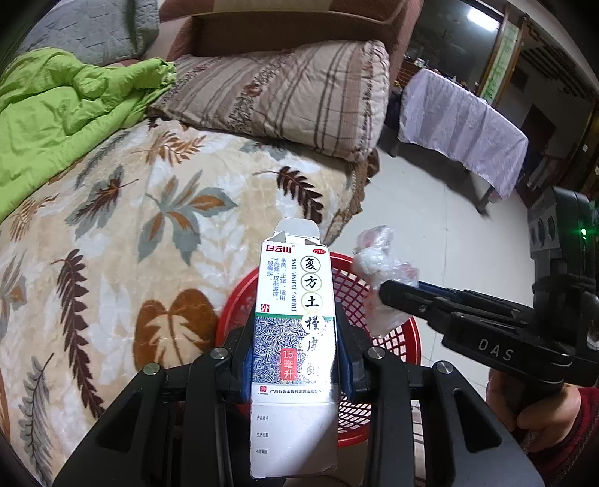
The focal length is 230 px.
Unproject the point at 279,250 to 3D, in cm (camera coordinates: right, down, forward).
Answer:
(-0.9, 0.1, 11.0)

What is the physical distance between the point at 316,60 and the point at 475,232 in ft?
4.649

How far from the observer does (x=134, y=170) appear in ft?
1.054

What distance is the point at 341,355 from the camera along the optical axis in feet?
0.267

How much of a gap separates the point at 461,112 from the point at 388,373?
1757mm

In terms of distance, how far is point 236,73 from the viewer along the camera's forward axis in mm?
447

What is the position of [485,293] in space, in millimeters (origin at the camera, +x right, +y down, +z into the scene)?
(958, 222, 874)

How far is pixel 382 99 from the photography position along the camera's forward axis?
14.49 inches

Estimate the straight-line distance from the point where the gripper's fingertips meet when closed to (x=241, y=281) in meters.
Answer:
0.129

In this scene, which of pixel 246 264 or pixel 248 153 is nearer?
pixel 246 264

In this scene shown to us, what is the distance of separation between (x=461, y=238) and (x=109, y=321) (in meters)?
1.494

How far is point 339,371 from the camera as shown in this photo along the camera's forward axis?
81 millimetres

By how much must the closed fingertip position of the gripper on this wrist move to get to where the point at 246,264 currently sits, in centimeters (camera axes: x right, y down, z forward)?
(-5.9, -1.8, 12.6)

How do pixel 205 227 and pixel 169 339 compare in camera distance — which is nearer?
pixel 169 339

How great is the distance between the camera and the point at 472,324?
8.3 centimetres

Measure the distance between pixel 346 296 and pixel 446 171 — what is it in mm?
2030

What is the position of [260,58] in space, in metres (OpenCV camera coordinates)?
(-0.106, -0.539, 0.477)

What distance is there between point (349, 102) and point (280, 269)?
383 mm

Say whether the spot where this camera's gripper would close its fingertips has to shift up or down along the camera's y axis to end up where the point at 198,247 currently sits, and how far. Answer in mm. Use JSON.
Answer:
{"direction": "up", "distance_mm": 37}

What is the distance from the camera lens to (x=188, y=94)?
0.439m

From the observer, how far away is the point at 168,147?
13.98 inches

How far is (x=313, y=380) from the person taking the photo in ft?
0.256

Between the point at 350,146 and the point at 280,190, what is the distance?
0.159m

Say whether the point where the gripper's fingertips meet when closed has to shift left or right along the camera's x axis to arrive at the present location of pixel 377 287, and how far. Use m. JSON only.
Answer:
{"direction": "right", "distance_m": 0.061}

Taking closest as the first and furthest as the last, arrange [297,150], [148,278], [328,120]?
1. [148,278]
2. [328,120]
3. [297,150]

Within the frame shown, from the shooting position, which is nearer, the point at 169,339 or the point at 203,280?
the point at 169,339

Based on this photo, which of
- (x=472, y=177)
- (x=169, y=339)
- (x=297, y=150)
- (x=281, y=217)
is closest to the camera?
(x=169, y=339)
